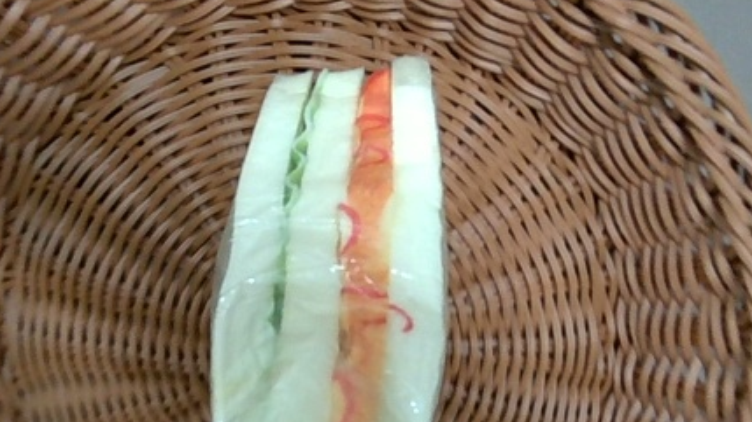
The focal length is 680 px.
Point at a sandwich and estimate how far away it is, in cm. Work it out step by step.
Position in the image: (328, 342)
Edge pixels: (211, 365), (444, 365)
Apparent span = 444 - 211 = 233 px
Actual span: about 4.9 cm
Distance = focal length * actual span / apparent span = 680 * 4.9 / 233 = 14.3 cm
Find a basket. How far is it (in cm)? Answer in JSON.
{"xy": [614, 289], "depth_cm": 23.3}
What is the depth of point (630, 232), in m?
0.224
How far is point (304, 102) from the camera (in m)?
0.172
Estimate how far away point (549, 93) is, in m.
0.216
